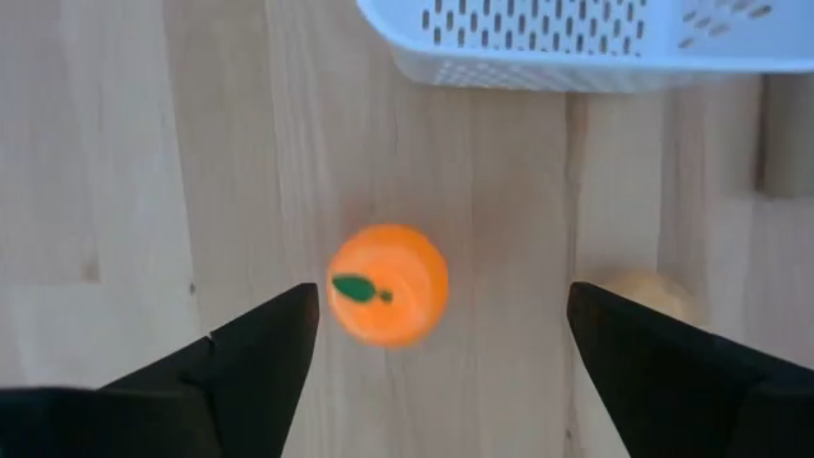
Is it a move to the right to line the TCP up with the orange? no
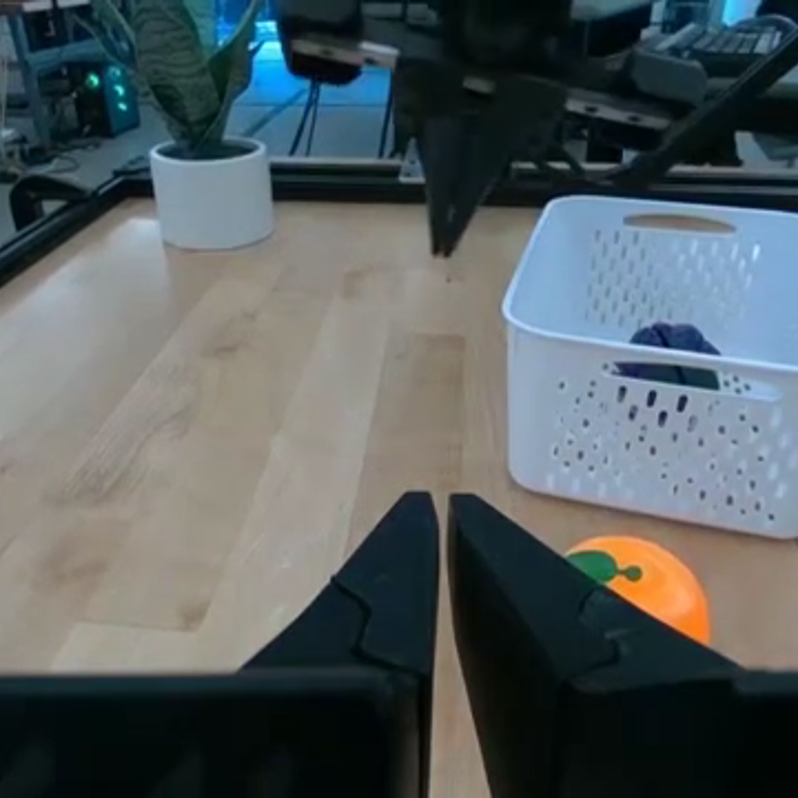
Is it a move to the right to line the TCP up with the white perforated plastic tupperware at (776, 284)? yes
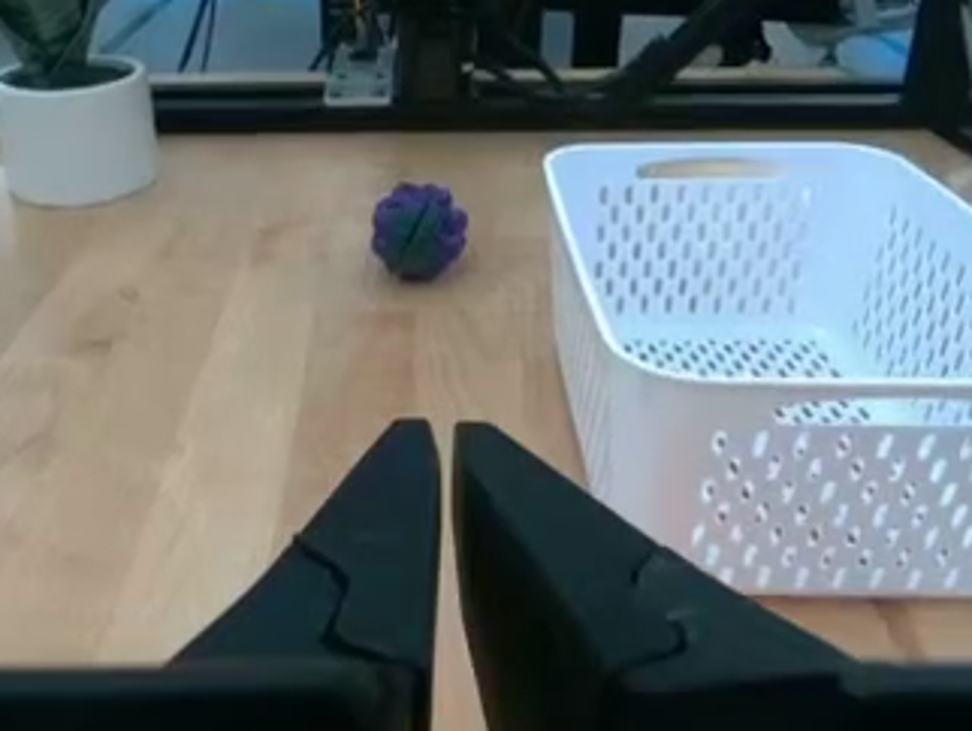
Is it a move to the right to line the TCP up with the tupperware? yes
